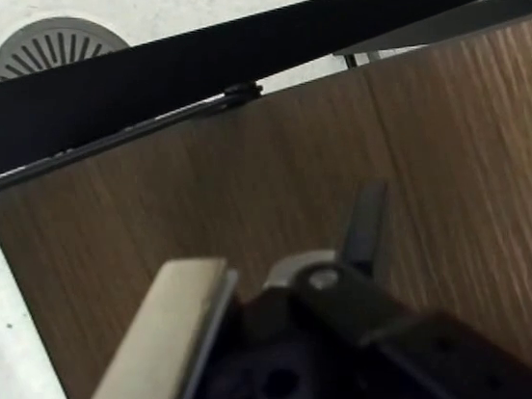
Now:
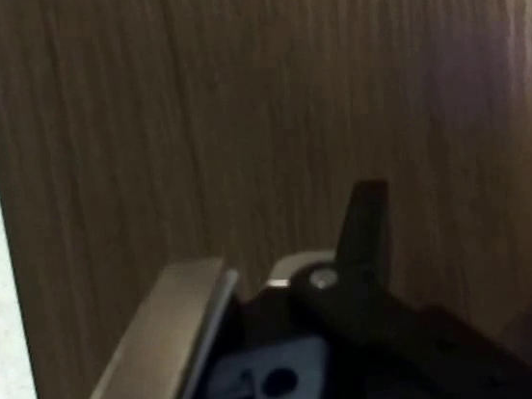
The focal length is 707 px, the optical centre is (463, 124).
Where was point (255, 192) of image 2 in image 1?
out of view
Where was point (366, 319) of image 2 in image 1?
on the gripper
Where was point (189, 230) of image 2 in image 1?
out of view
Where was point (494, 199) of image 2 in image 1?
out of view
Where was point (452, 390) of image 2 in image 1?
on the gripper
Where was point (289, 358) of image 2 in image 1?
on the gripper
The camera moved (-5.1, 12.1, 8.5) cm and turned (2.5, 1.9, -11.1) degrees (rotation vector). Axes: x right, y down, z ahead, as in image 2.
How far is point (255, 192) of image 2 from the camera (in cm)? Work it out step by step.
Same point in image 1: out of view, so can't triangulate
Depth ≈ 17.9 cm
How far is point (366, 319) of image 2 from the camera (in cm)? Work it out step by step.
Same point in image 1: it moves with the camera, so can't triangulate
Depth ≈ 10.0 cm
